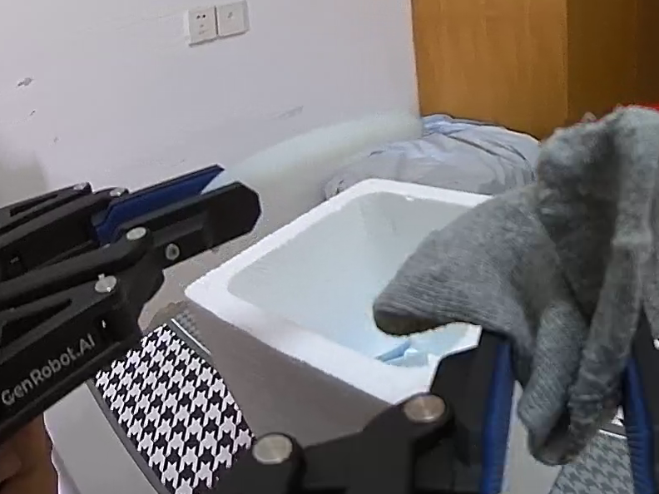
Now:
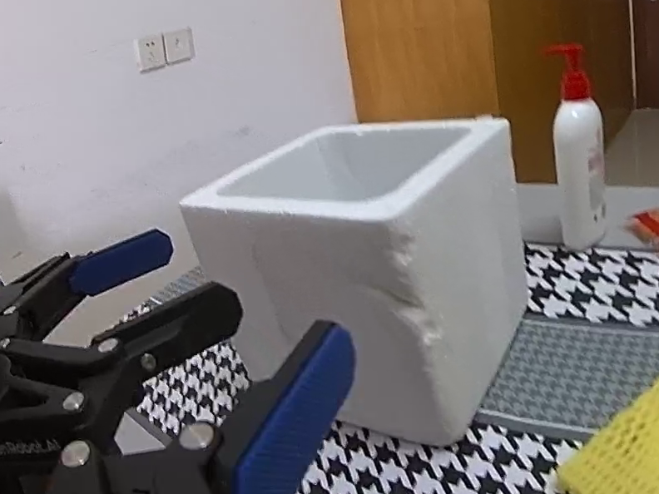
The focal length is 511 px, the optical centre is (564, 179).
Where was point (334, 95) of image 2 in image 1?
[396, 79]
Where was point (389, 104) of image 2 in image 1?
[453, 90]
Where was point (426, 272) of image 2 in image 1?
hidden
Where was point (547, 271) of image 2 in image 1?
hidden
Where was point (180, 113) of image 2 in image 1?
[230, 89]
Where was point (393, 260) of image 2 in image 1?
hidden
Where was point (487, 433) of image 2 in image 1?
out of view
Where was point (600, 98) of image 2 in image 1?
out of view
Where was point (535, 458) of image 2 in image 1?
out of view
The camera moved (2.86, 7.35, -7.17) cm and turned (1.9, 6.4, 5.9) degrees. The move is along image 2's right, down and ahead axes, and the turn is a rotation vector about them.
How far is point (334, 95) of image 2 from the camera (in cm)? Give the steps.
In image 1: (396, 79)
Lens distortion: too large to triangulate
Estimated depth ≈ 164.9 cm
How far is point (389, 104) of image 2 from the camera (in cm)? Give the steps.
In image 1: (453, 90)
Lens distortion: too large to triangulate
Estimated depth ≈ 172.3 cm
